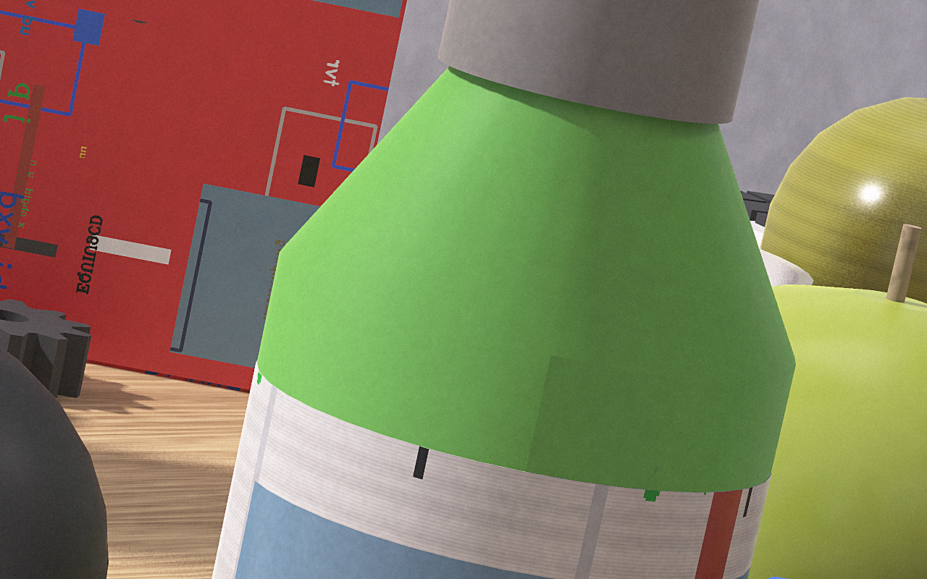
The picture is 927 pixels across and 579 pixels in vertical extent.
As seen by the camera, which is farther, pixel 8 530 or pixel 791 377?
pixel 8 530

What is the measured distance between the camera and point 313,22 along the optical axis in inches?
26.64

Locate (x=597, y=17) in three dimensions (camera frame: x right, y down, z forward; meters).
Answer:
(0.013, -0.026, 0.344)

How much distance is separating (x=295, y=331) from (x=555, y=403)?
0.03 meters

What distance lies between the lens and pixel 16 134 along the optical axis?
26.61 inches

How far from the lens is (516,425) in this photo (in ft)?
1.11

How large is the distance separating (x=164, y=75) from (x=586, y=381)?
347 millimetres

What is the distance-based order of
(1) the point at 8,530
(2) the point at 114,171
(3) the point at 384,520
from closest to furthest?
(3) the point at 384,520 → (1) the point at 8,530 → (2) the point at 114,171

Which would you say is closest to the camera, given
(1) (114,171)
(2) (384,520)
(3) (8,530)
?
(2) (384,520)

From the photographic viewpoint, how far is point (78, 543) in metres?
0.41

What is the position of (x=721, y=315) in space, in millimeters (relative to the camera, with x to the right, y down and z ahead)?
(25, 2, 348)

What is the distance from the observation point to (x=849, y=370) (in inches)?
18.08

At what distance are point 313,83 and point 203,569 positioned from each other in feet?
0.49

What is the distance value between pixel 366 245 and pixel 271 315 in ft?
0.05

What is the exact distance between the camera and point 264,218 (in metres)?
0.68

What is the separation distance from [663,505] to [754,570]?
0.356 ft

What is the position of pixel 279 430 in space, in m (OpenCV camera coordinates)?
(-0.018, 0.014, 0.352)

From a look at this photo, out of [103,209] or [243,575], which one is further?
[103,209]

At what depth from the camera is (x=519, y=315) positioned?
33.9cm

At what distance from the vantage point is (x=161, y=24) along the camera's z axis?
26.55 inches

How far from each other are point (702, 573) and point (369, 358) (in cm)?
3.9

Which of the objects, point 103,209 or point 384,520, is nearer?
point 384,520

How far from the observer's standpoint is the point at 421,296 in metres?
0.34
